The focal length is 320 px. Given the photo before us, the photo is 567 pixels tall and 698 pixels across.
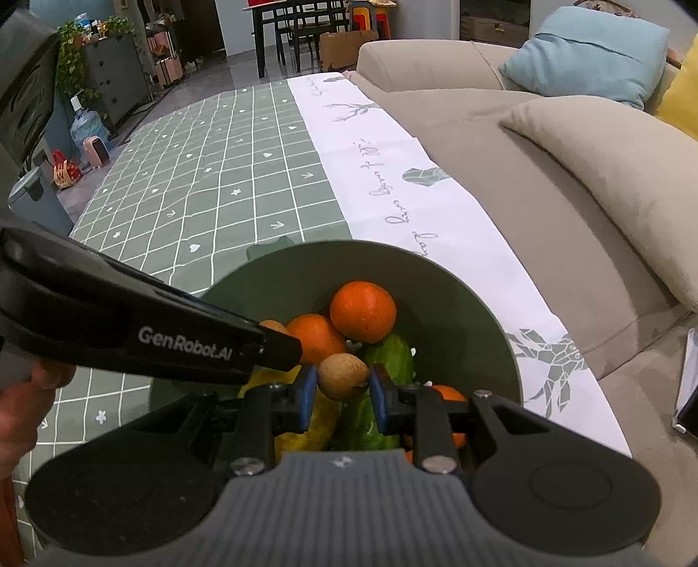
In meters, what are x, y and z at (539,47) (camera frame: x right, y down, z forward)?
(0.538, -0.680, 0.584)

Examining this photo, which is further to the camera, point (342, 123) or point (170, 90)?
point (170, 90)

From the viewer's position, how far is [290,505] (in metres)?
0.045

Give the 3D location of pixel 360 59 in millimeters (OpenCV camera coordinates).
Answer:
(48, -727, 822)

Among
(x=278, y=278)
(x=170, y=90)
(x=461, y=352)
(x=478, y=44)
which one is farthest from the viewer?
(x=170, y=90)

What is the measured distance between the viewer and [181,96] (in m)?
2.563

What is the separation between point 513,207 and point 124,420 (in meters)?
0.464

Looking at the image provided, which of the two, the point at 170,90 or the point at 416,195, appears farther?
the point at 170,90

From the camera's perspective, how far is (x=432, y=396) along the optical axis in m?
0.090

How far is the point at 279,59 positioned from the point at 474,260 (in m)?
3.704

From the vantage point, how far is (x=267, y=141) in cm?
50.2

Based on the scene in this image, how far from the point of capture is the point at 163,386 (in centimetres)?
16.0

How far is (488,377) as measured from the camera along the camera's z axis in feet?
0.533

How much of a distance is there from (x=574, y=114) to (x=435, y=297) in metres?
0.426

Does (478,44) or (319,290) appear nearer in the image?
(319,290)

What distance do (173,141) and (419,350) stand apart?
2.216ft

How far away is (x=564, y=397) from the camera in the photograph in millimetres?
203

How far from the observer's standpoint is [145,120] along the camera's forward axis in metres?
2.254

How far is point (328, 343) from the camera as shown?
0.687 ft

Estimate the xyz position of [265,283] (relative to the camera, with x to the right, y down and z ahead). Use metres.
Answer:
(-0.053, -0.007, 0.215)

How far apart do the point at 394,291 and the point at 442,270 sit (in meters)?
0.039

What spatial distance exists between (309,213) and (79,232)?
42.3cm

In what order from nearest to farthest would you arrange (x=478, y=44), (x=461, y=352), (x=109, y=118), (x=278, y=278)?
(x=461, y=352), (x=278, y=278), (x=478, y=44), (x=109, y=118)
